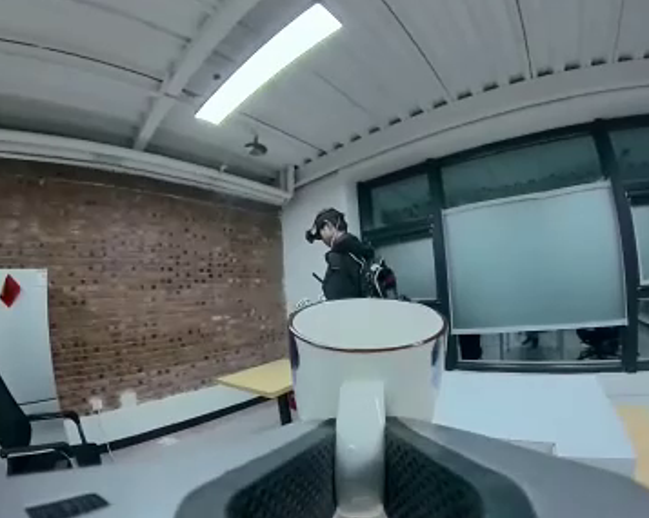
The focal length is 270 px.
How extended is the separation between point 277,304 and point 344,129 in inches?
83.99

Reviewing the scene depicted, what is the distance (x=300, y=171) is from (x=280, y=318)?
1808mm

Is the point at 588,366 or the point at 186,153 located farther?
the point at 186,153

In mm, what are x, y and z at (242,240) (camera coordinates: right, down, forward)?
(-941, -212, 3144)

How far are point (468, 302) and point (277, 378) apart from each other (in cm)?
178.8

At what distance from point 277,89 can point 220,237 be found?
162.8 centimetres

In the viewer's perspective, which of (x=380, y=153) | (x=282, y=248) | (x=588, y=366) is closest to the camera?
(x=588, y=366)

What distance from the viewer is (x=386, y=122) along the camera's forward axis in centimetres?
240.3

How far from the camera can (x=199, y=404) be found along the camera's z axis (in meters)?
2.47

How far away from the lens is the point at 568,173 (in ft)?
5.74

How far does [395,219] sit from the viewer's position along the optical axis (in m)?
2.86

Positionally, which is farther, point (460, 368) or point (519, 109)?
point (460, 368)

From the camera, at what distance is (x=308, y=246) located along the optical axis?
3244 mm

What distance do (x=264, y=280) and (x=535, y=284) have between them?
2.86 metres

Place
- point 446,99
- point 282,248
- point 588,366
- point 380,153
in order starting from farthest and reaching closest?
1. point 282,248
2. point 380,153
3. point 446,99
4. point 588,366

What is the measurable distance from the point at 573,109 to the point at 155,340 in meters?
4.08

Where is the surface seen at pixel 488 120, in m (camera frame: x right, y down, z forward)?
(1.326, -1.191, 1.917)

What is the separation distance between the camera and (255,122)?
2367mm

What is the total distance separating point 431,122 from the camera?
86.60 inches

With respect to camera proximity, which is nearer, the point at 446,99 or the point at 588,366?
the point at 588,366

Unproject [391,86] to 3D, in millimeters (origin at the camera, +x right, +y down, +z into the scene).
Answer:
(489, -1369, 1925)

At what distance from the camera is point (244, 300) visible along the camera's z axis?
305.4cm

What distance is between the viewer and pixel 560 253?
1767 millimetres
